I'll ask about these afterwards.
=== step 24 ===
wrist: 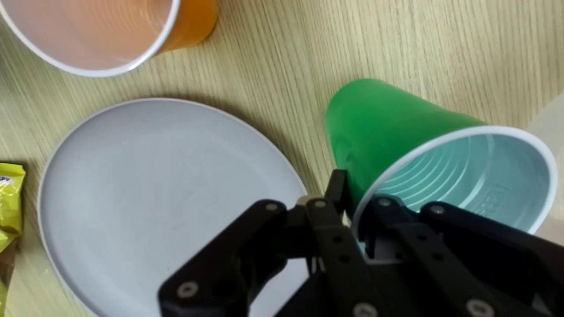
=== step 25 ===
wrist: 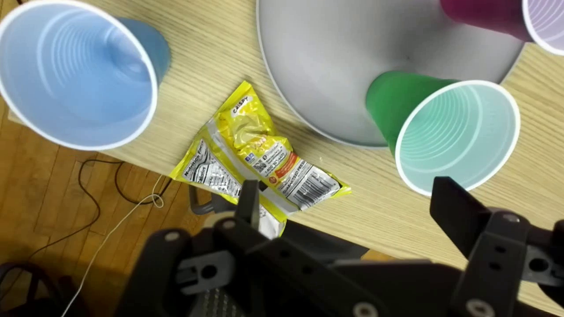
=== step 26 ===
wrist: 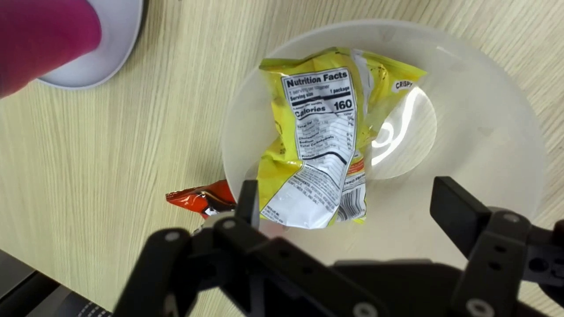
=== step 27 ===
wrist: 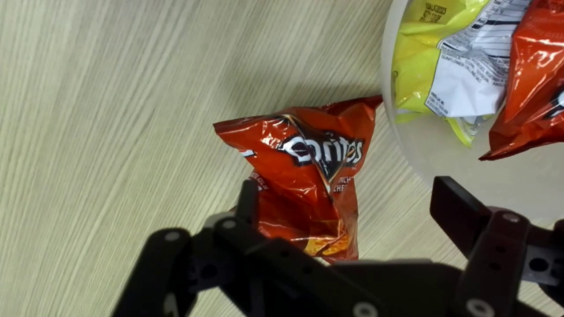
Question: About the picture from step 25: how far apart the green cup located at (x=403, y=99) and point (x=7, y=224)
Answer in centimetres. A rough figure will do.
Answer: 152 centimetres

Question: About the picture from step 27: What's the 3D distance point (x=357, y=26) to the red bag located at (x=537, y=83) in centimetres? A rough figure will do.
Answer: 12 centimetres

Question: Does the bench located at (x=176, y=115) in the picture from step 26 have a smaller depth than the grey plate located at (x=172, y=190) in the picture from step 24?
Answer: no

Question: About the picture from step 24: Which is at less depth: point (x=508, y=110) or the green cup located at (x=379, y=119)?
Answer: the green cup located at (x=379, y=119)

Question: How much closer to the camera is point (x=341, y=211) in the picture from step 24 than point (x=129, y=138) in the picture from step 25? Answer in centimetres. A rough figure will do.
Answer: 7 centimetres

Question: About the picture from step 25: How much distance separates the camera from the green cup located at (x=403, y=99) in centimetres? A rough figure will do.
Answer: 24 centimetres

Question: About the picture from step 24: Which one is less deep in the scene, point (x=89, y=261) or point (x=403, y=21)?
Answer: point (x=403, y=21)

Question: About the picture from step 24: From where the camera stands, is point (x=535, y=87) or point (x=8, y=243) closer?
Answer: point (x=535, y=87)

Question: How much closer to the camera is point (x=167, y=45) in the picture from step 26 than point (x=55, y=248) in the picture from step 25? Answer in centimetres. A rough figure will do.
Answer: 97 centimetres

